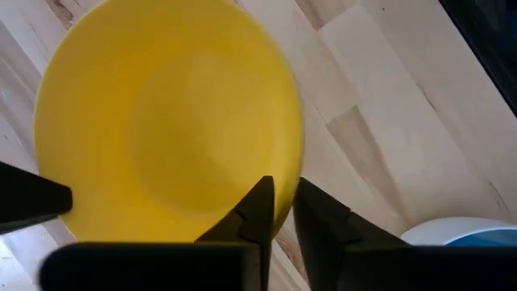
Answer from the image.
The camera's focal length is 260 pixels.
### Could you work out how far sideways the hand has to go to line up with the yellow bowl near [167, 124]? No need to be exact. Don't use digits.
Six centimetres to the left.

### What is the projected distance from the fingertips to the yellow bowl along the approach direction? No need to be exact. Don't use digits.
Four centimetres.

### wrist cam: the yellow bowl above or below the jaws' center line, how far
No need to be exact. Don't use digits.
Two centimetres up.

